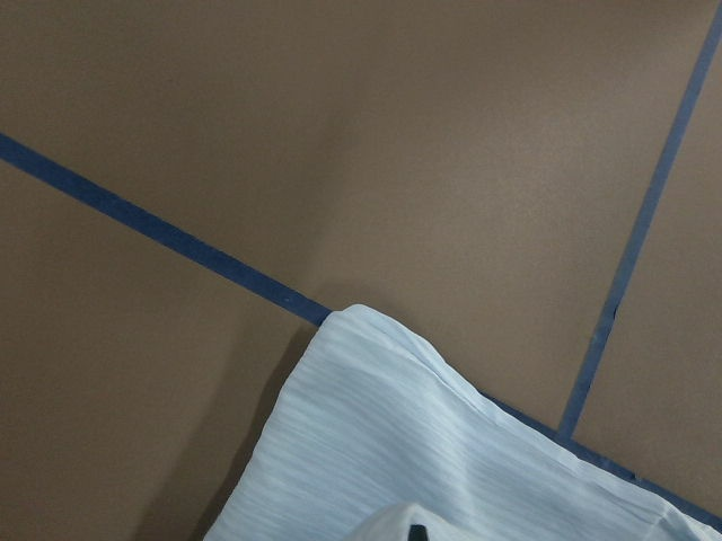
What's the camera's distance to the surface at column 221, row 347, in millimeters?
239

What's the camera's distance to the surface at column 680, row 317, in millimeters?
308

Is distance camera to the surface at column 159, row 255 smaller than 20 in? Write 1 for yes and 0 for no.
1

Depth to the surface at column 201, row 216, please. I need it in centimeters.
24.3

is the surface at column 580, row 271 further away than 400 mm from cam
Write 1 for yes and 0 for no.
0

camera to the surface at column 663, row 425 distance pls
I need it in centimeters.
29.7

